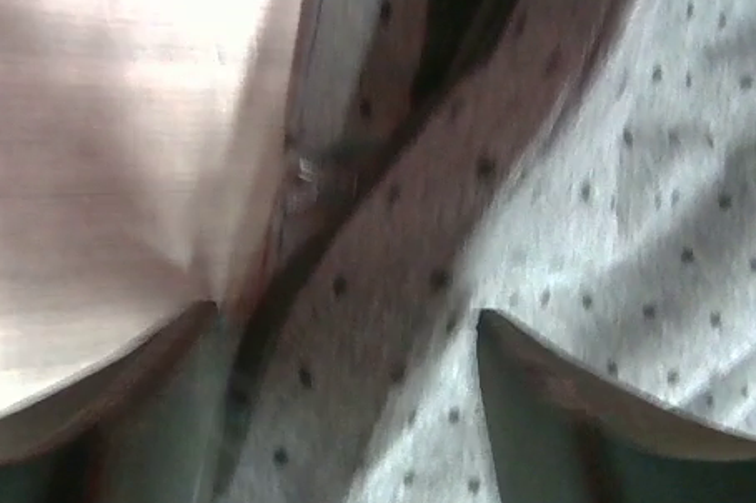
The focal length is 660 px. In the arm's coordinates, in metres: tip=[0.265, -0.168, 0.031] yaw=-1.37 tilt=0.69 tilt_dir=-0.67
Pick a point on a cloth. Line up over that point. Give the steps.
Cloth: pixel (653, 180)
Where the gripper would land: (346, 318)
Error right in the image ≈ 0.127 m
Error up in the image ≈ 0.005 m
Image right, in the arm's axes = (cos(yaw), sin(yaw)) = (cos(-1.37), sin(-1.37)) = (0.199, -0.980)
Image up, in the arm's axes = (-sin(yaw), cos(yaw)) = (0.980, 0.199)
Move = error right × image right + error up × image up = 0.127 × (0.199, -0.980) + 0.005 × (0.980, 0.199) = (0.030, -0.123) m
New position = tip + move = (0.265, -0.168) + (0.030, -0.123) = (0.295, -0.291) m
Distance to move = √(0.030² + (-0.123)²) = 0.127 m
Lined up already (within 0.02 m)? 0.127 ≥ 0.02, so no
